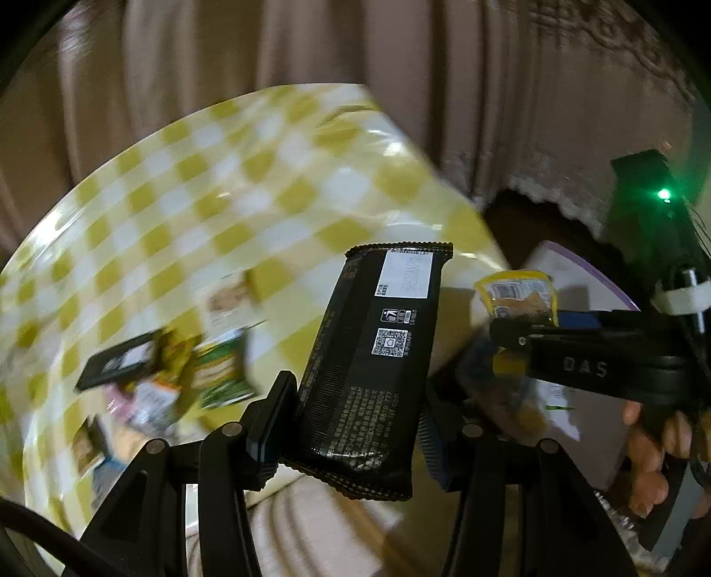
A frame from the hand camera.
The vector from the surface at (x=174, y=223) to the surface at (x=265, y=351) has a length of 31.3 cm.
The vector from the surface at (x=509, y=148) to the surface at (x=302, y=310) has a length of 140.4 cm.
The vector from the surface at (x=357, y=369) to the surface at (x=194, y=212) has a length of 42.6 cm.
